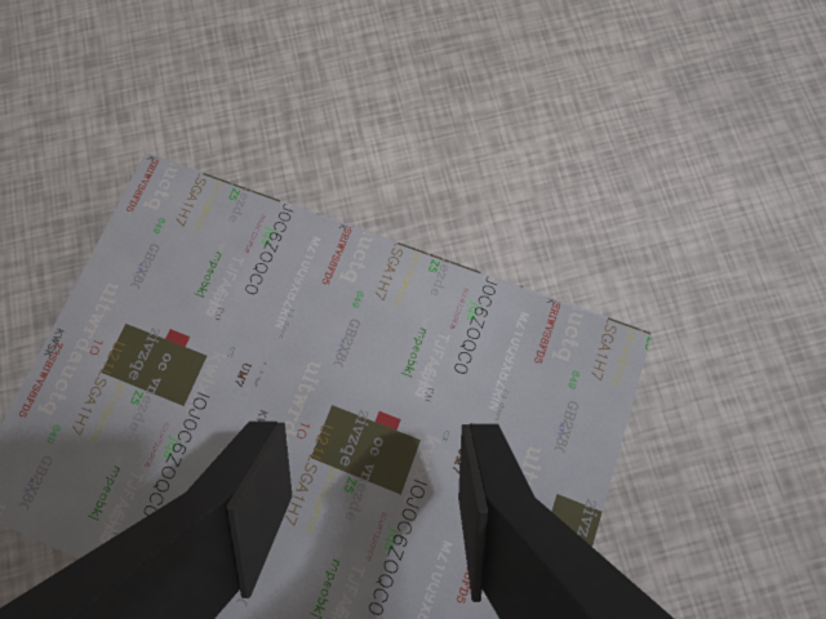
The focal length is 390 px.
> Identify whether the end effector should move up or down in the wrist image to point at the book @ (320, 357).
up
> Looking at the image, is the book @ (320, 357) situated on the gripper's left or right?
left
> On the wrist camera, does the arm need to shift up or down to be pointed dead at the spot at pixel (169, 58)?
up
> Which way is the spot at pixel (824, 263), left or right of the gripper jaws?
right
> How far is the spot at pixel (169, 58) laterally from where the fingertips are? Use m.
left 0.088
